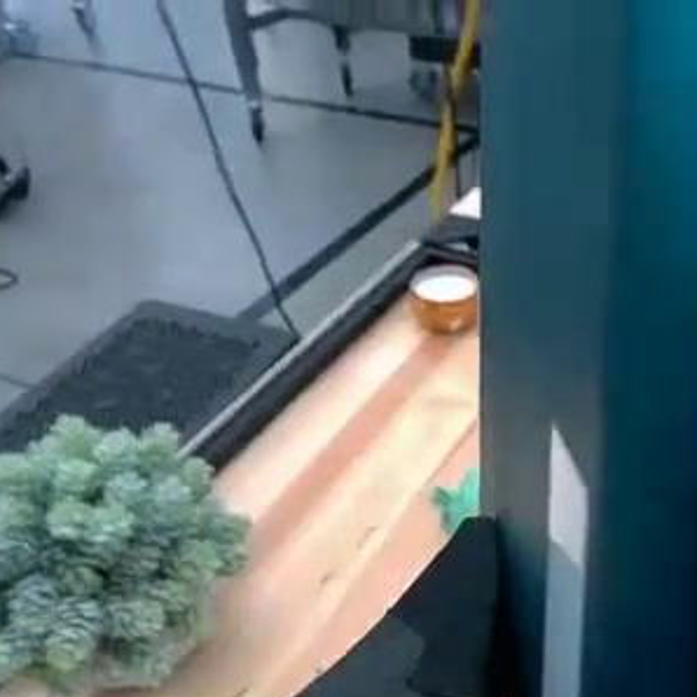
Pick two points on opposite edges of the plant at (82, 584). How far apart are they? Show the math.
True size ≈ 13.1 cm
Edge pixels: (79, 419), (84, 688)
Apparent size = √((84 - 79)² + (688 - 419)²) = 269 px
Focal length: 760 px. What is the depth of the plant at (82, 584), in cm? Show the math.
Distance = focal length × true size / apparent size = 760 × 13.1 / 269 = 37.0 cm
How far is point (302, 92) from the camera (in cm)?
323.4
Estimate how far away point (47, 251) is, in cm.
252.7
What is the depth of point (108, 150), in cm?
314.6
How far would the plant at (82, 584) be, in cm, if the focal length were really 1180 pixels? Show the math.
Distance = focal length × true size / apparent size = 1180 × 13.1 / 269 = 57.5 cm
